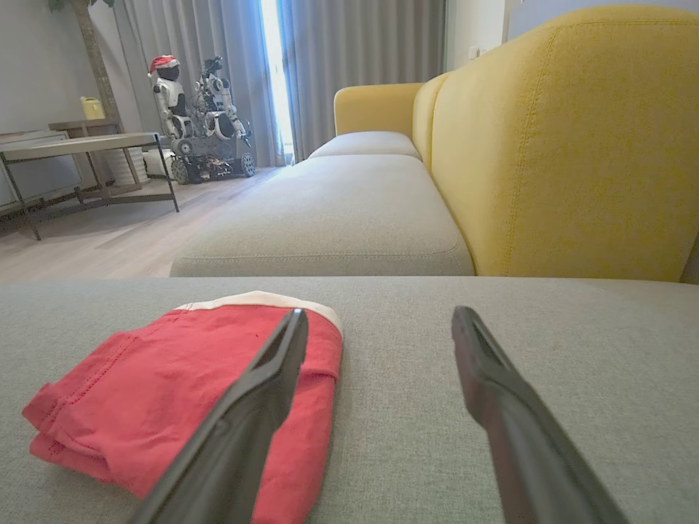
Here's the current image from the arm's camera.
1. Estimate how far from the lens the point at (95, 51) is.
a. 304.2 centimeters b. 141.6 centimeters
a
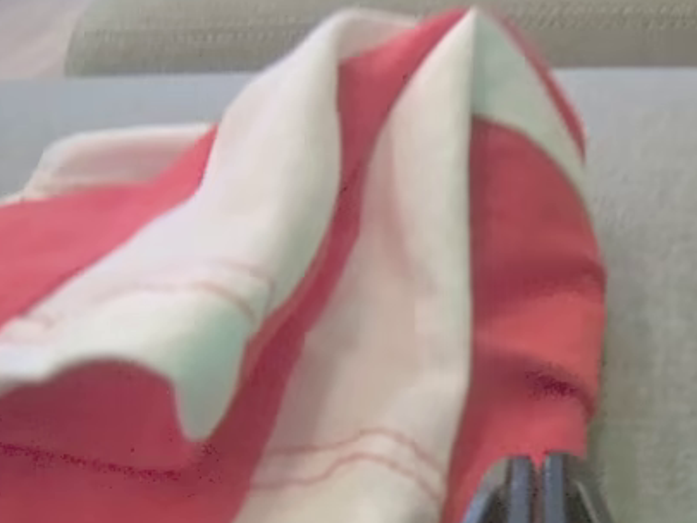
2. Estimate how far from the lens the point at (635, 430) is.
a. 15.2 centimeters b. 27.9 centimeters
a
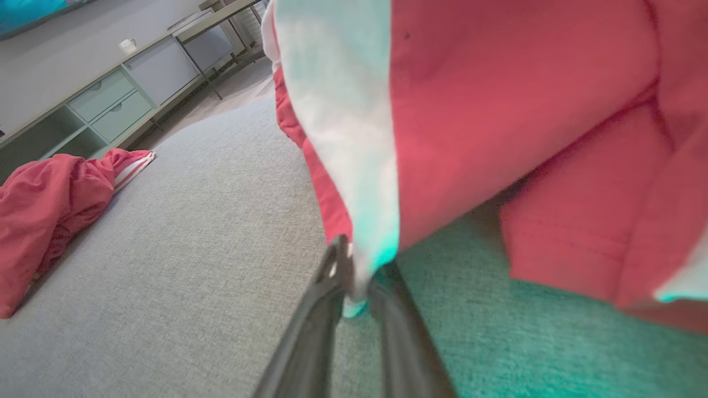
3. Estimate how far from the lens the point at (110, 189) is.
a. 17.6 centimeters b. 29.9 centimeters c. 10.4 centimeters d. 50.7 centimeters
b
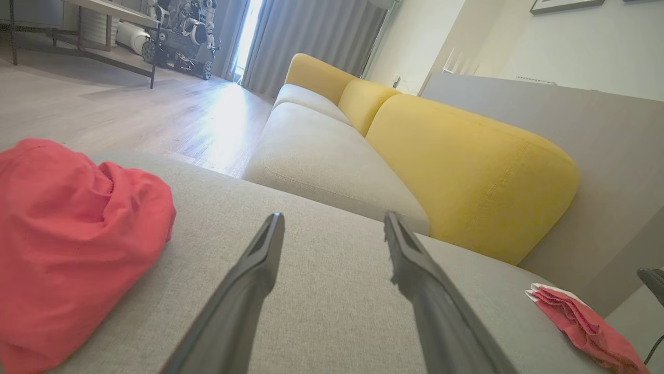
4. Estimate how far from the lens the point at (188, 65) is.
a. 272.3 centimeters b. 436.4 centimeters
a
